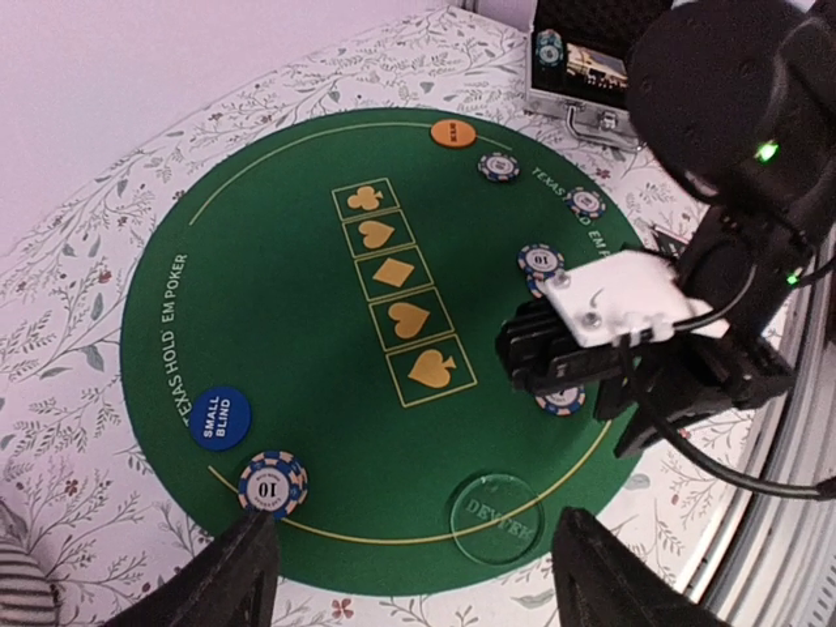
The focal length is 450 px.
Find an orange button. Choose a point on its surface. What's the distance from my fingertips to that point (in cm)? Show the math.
Where the fingertips would meet: at (415, 533), depth ≈ 9.4 cm
Orange button: at (451, 133), depth ≈ 45.7 cm
Ahead = object depth - fingertip depth = 45.7 - 9.4 = 36.3 cm
Right of the fingertips ≈ 4.0 cm
Down from the fingertips ≈ -24.1 cm
Straight-line distance = √(ahead² + right² + down²) = √(36.3² + 4.0² + (-24.1)²) = 43.8 cm
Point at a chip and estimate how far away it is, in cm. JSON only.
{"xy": [564, 404], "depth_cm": 30.2}
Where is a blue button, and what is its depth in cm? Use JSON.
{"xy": [222, 414], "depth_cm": 29.1}
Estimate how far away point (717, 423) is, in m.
0.294
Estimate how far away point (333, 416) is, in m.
0.298
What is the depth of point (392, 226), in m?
0.388
